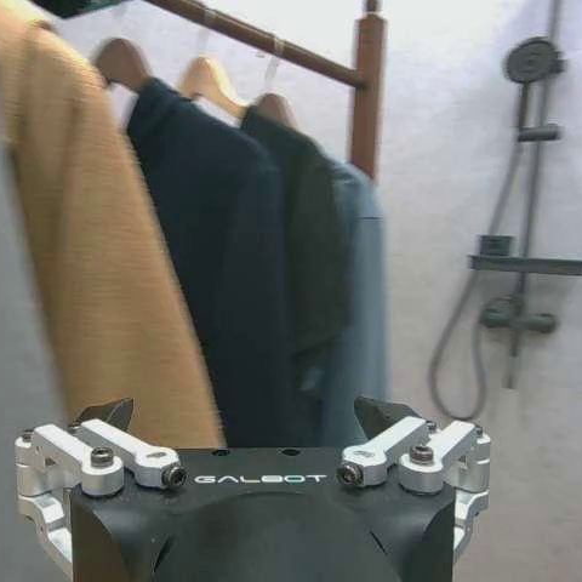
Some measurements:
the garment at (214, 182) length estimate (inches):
12.5
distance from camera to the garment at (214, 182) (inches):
16.9
